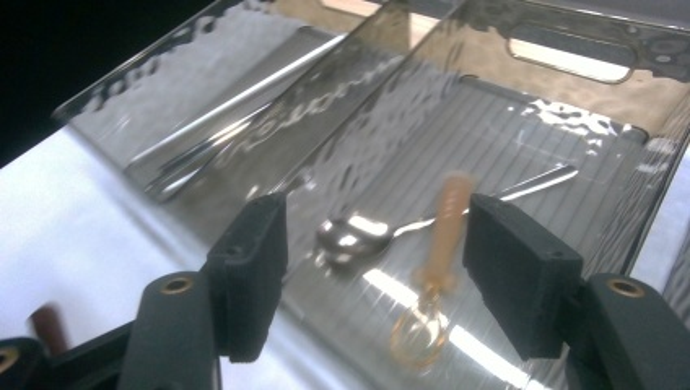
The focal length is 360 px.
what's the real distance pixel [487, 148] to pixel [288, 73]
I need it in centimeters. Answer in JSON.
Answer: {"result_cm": 21.3}
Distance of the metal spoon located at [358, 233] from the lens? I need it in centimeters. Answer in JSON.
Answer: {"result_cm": 22.8}
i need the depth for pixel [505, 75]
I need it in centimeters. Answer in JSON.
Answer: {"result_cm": 29.8}
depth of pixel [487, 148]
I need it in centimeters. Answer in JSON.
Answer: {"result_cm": 27.2}
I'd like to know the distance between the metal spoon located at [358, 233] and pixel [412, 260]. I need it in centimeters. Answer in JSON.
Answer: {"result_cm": 4.0}
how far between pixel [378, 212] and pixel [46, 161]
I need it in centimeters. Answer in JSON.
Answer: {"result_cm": 34.2}
